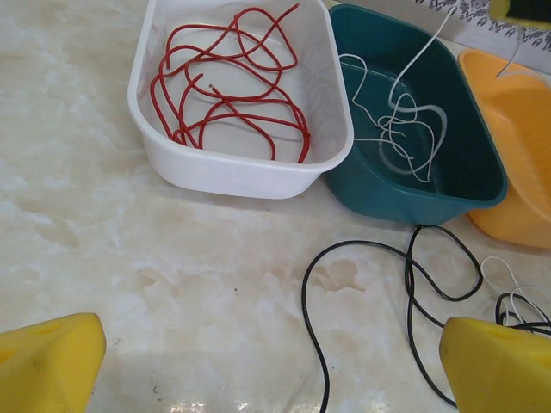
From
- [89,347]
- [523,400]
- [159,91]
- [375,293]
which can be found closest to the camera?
[523,400]

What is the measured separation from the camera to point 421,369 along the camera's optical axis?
0.26 m

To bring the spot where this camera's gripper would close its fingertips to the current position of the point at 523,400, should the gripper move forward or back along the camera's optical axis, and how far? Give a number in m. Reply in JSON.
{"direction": "back", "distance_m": 0.028}

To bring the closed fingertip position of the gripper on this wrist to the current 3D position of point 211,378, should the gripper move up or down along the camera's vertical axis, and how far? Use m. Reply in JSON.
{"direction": "down", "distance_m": 0.072}

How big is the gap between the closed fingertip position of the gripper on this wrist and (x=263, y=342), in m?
0.15

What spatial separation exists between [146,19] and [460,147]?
317 millimetres

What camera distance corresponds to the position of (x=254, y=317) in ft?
0.78

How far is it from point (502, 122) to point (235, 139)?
0.40 m

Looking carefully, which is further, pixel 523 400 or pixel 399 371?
pixel 399 371

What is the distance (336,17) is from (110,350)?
0.37m

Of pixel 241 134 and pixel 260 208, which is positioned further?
pixel 241 134

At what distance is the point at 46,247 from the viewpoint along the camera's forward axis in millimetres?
218

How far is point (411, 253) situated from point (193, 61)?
0.28 metres

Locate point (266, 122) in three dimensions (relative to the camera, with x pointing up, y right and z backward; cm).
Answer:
(8.3, -0.3, -32.5)

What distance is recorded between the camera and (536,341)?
0.07 metres

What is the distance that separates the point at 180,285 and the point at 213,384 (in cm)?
6.7

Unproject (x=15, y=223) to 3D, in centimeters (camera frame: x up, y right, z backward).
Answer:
(-0.9, -16.7, -21.9)

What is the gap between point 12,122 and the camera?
0.25 metres

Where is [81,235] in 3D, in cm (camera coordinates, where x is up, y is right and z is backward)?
(-1.8, -12.8, -22.8)

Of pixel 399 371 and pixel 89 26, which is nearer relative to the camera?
pixel 399 371

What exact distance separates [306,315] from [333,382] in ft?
0.16

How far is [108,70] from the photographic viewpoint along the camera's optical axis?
0.30 metres

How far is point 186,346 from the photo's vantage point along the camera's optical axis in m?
0.22

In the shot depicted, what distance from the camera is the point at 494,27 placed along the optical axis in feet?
1.77

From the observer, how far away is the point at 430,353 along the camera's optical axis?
0.27 m

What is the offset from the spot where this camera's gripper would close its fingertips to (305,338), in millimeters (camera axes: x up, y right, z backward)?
(-59, 25, -149)

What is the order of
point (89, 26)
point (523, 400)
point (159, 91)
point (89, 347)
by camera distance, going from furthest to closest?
point (89, 26) → point (159, 91) → point (89, 347) → point (523, 400)
